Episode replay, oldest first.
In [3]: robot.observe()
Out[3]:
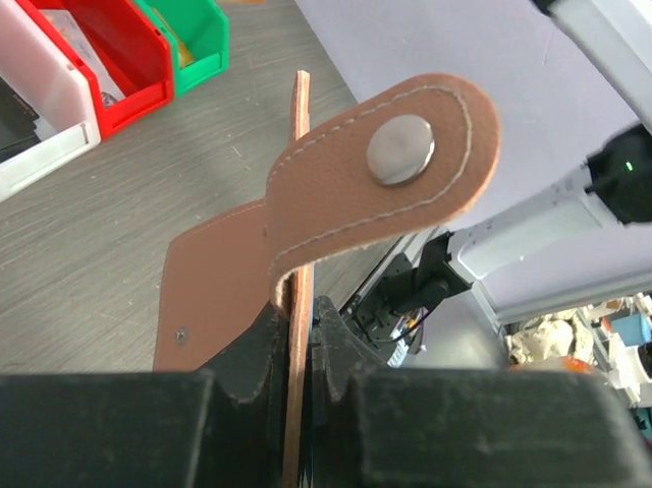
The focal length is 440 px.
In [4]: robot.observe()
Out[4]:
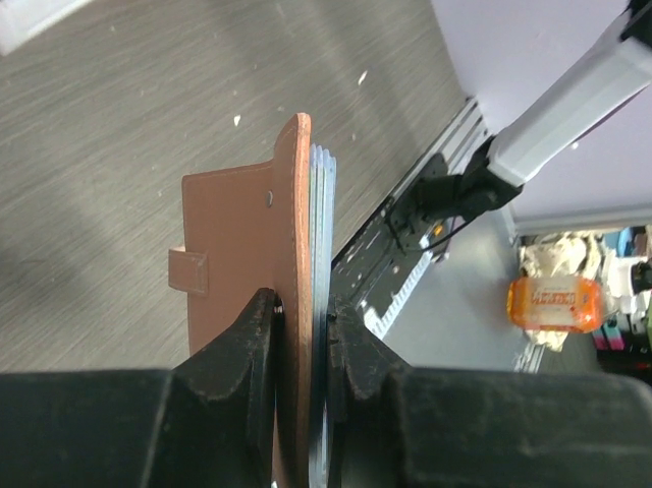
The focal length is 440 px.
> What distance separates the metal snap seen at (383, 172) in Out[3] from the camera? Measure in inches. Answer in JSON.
{"estimate_in": 3.5}
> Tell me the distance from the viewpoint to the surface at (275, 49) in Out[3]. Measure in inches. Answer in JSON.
{"estimate_in": 29.6}
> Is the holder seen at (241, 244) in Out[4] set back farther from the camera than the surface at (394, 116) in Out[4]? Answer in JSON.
{"estimate": false}
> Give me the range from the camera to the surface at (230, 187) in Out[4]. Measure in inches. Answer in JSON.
{"estimate_in": 6.5}
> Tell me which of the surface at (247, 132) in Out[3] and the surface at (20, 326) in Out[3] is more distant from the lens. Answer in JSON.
{"estimate": "surface at (247, 132) in Out[3]"}
